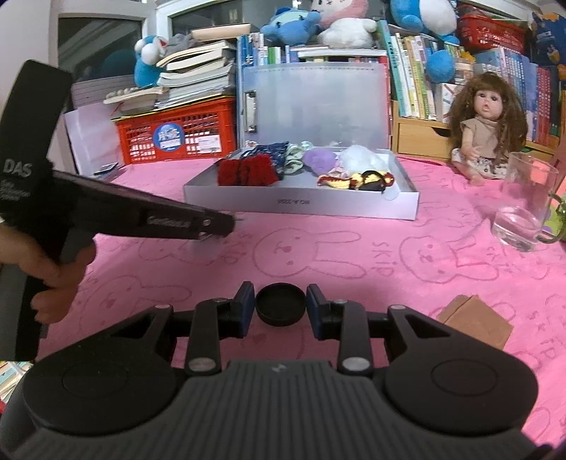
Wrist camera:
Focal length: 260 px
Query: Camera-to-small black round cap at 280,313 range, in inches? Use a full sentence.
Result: The range from the camera to the small black round cap at 280,313 is 5.5 in.
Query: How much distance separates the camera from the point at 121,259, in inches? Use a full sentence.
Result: Seen from the camera, the point at 121,259 lies at a depth of 9.9 in.
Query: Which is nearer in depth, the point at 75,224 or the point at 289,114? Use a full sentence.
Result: From the camera's viewpoint, the closer of the point at 75,224 and the point at 289,114 is the point at 75,224.
